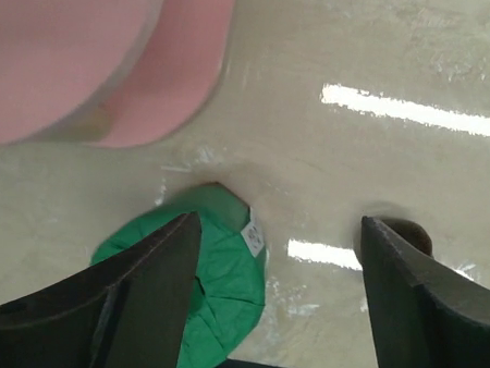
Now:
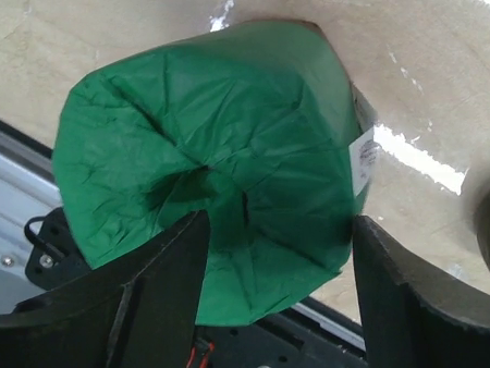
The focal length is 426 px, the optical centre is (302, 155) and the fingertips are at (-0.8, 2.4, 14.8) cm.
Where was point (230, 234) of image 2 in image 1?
[196, 304]
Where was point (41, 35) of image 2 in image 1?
[46, 250]
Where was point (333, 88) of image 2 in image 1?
[229, 210]
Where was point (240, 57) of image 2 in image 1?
[174, 209]
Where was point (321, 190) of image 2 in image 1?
[235, 259]
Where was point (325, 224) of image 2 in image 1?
[244, 277]
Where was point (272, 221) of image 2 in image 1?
[217, 287]
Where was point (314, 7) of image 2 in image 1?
[212, 172]
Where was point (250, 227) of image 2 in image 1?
[206, 294]
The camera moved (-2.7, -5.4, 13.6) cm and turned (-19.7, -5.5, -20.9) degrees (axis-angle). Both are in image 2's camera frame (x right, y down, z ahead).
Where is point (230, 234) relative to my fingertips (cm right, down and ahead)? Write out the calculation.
Match in image 1: (196, 304)
Lens distortion: small
Without the rotation = (196, 304) rotated by (19.7, 5.5, 20.9) degrees = (224, 117)
Parallax in y = 117 - 234 = -117 px
Pixels from centre = 117 - 155 = -38 px
Depth = (focal length × move down - pixels from centre × move ahead) / parallax = (426 × (-5.4) - (-38) × 13.6) / (-117) = (-2300.4 - (-516.8)) / (-117) = -1783.6 / (-117) = 15.2 cm
Right of the camera = (x - centre x) × depth / focal length = (230 - 302) × 15.2 / 426 = -2.6 cm
Down from the camera = (y - centre y) × depth / focal length = (234 - 155) × 15.2 / 426 = 2.8 cm
Offset = (right, down, depth) - fingertips = (-2.6, 2.8, 15.2) - (-0.8, 2.4, 14.8) = (-1.8, 0.4, 0.4) cm
Would closing now pinch that exact spot? yes
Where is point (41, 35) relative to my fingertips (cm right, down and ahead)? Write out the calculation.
Match in image 1: (46, 250)
Lens distortion: small
Without the rotation = (46, 250) rotated by (19.7, 5.5, 20.9) degrees = (104, 17)
Parallax in x = 104 - 41 = 63 px
Pixels from centre = 104 - 302 = -198 px
Depth = (focal length × move right - pixels from centre × move ahead) / parallax = (426 × (-2.7) - (-198) × 13.6) / 63 = (-1150.2 - (-2692.8)) / 63 = 1542.6 / 63 = 24.5 cm
Right of the camera ≈ -15.2 cm
Down from the camera ≈ -7.0 cm
Offset = (right, down, depth) - fingertips = (-15.2, -7.0, 24.5) - (-0.8, 2.4, 14.8) = (-14.4, -9.4, 9.7) cm
Would closing now pinch that exact spot? no
